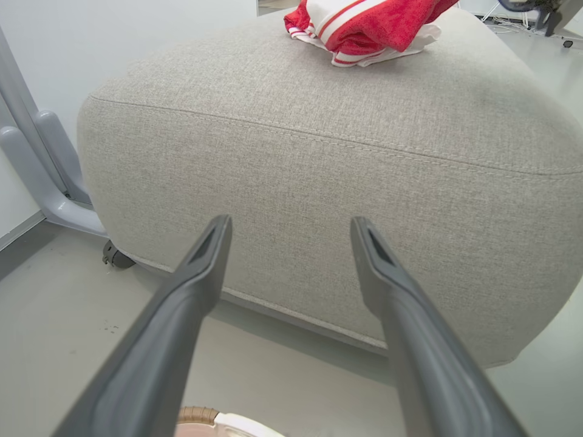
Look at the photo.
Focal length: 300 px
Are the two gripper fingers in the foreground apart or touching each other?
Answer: Apart, with the gripper open
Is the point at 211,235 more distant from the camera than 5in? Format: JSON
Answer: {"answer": false}
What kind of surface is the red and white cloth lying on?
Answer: Light grey woven fabric upholstery
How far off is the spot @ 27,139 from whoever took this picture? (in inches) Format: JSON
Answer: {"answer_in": 18.9}
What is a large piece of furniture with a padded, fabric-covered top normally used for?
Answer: It is normally used for sitting or resting on.
